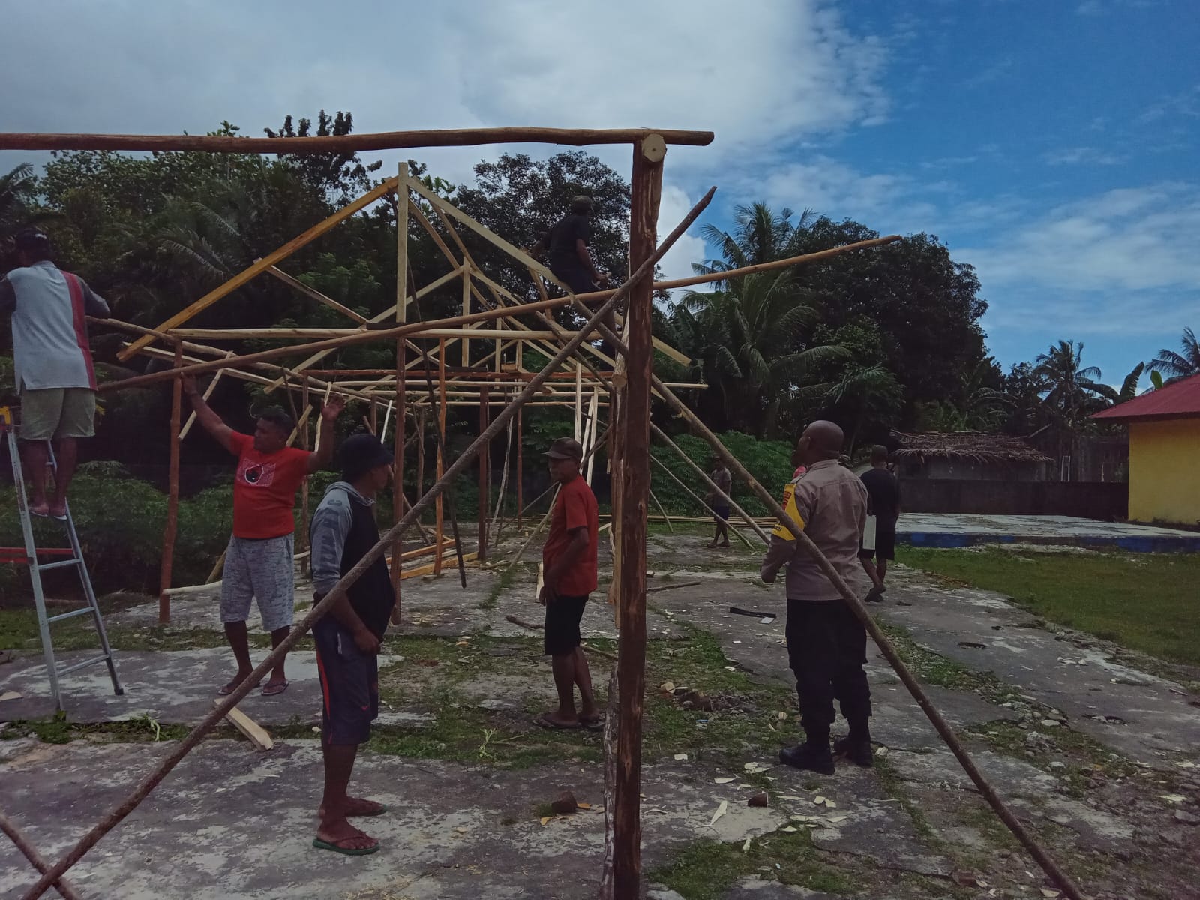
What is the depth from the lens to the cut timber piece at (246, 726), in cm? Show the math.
Edge pixels: (229, 710), (271, 749)
Real span across the line of sight ≈ 29.3 cm
Span in pixels = √((271 − 229)² + (749 − 710)²) = 57 px
Focal length ≈ 840 px
Depth = focal length × real span / span in pixels = 840 × 29.3 / 57 = 431.8 cm
